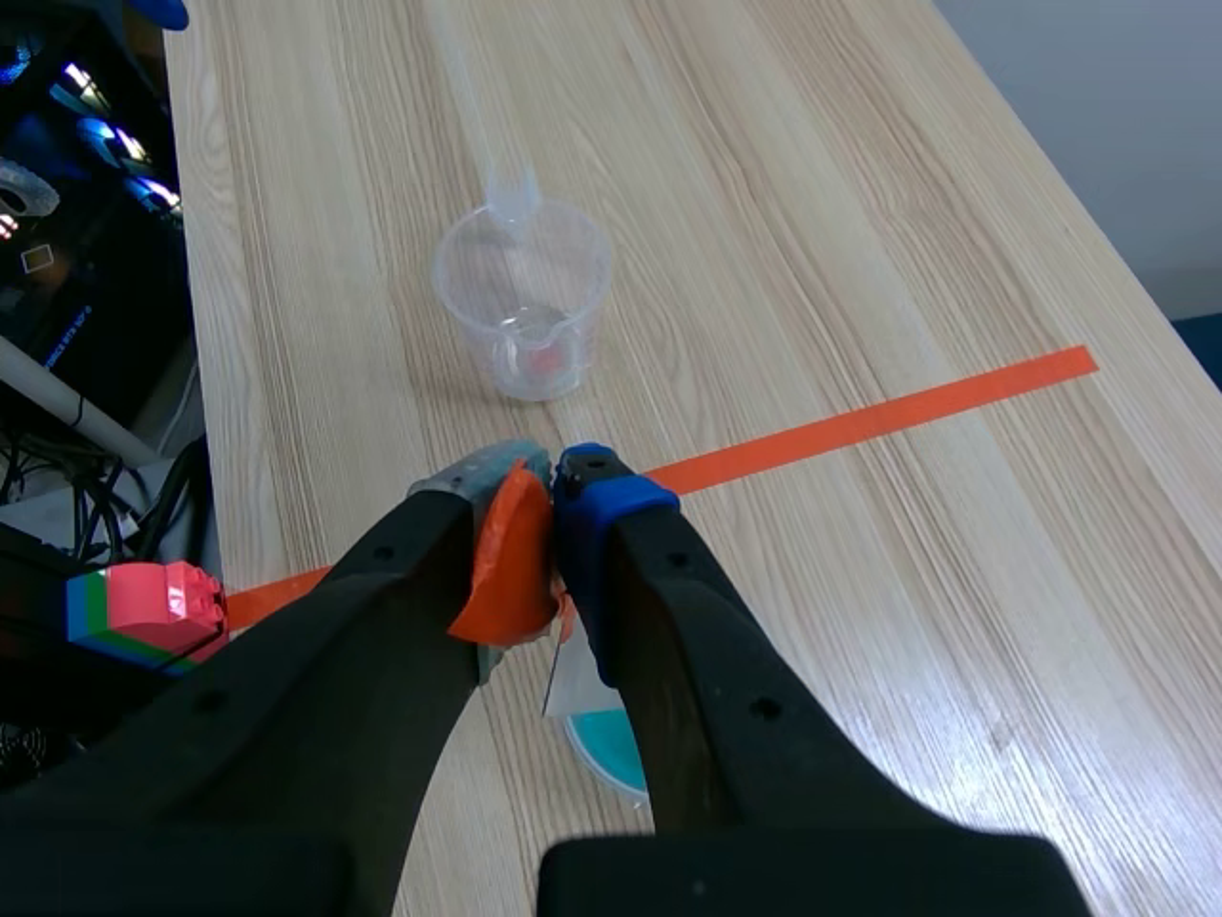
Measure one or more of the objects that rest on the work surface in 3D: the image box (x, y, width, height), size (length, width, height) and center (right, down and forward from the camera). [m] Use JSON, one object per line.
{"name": "clear plastic cup", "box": [433, 199, 178, 202], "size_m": [0.130, 0.093, 0.089], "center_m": [-0.046, -0.104, 0.437]}

